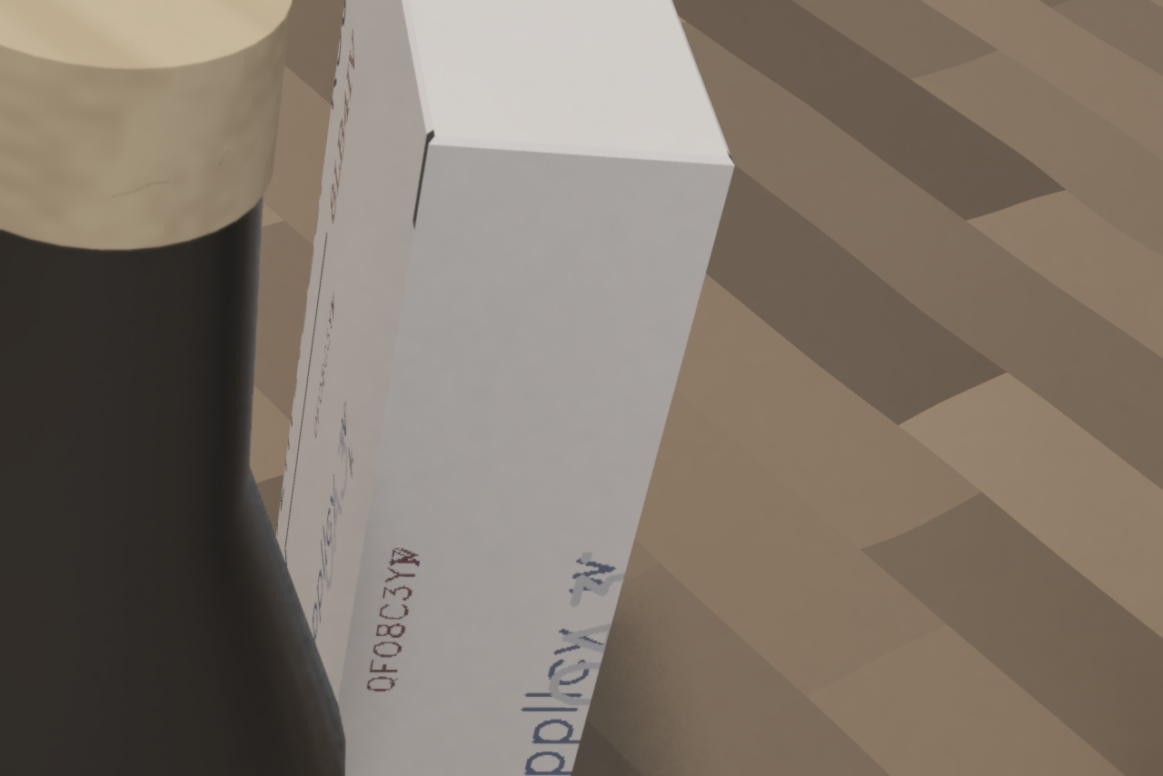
In this picture, how far from the camera is the spot at (1115, 524)?
=> 0.518 m
Based on this photo, what's the distance between the spot at (616, 502) and the spot at (323, 388)?
=> 0.074 m
What distance separates the spot at (323, 388) from the camera?
=> 0.367 m
What is the depth value of the spot at (356, 681)?
=> 0.330 m
Find the distance between the spot at (616, 502) and the camera.
=> 0.315 m
